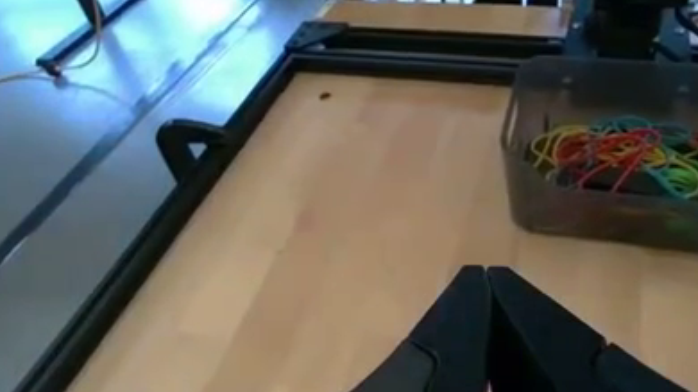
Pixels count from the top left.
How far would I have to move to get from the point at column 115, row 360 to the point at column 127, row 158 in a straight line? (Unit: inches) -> approximately 71.1 in
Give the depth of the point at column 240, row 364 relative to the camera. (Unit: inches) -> approximately 16.4 in
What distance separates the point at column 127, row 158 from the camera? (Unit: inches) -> approximately 83.7 in
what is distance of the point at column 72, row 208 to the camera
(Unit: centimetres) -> approximately 197.5 cm
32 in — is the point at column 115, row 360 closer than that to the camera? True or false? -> true
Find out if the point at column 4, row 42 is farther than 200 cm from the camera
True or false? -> true
